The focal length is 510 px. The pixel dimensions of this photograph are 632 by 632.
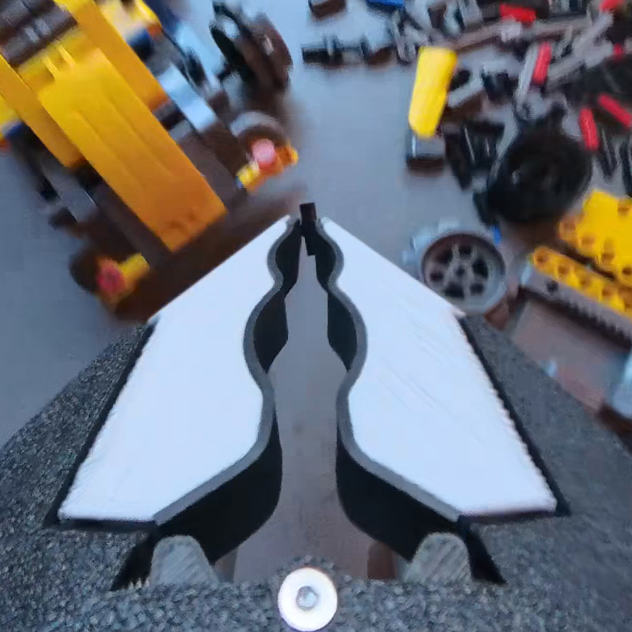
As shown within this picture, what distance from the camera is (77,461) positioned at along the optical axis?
0.071m

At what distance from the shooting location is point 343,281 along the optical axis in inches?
4.24

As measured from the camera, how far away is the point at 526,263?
0.181 meters

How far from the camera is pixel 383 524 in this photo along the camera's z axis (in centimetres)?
7.5

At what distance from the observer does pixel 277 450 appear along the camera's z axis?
8.2 cm

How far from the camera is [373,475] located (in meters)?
0.071

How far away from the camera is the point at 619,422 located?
6.67 inches
